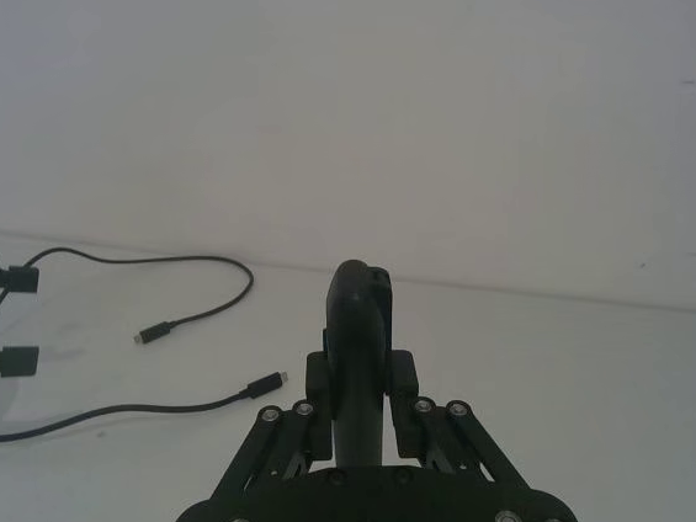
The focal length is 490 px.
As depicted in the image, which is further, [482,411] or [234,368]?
[234,368]

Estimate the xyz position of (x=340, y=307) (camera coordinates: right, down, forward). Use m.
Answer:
(-0.002, 0.015, 0.155)

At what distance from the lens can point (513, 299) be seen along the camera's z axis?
0.567 metres

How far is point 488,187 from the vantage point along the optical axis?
547mm

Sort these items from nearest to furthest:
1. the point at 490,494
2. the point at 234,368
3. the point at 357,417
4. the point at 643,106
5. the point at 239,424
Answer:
the point at 490,494 < the point at 357,417 < the point at 239,424 < the point at 234,368 < the point at 643,106

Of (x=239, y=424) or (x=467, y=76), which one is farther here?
(x=467, y=76)

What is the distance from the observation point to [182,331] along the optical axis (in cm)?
47.7

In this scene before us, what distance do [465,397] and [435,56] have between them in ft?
1.116

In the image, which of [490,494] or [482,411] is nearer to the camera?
[490,494]

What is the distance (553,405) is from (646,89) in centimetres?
32.0

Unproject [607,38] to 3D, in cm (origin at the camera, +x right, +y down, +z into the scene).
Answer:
(24.7, -21.1, 46.5)

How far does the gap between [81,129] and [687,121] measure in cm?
69.8

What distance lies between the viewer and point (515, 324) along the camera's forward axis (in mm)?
516

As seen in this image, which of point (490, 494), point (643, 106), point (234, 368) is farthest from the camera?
point (643, 106)

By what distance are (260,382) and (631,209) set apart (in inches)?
16.88

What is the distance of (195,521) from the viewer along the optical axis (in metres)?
0.101

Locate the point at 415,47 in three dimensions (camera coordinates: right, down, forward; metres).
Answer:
(0.070, -0.220, 0.504)

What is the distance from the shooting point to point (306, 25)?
1.697 feet

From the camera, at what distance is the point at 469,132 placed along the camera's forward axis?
1.728ft

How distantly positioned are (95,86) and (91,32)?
62mm

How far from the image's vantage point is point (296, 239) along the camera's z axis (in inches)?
24.60

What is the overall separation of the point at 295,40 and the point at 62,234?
451 millimetres

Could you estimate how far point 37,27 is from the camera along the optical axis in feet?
1.915
